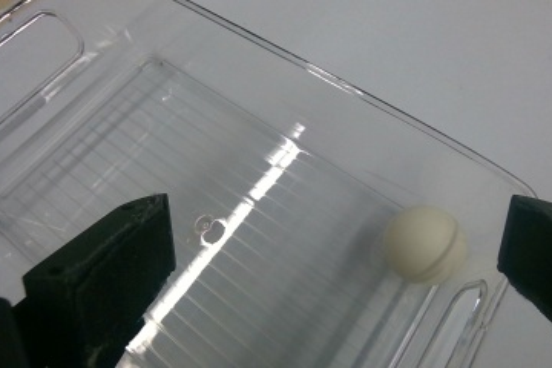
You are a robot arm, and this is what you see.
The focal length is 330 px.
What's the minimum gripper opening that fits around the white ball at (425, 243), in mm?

37 millimetres

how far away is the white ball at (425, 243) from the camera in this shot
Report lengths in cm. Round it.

15 centimetres

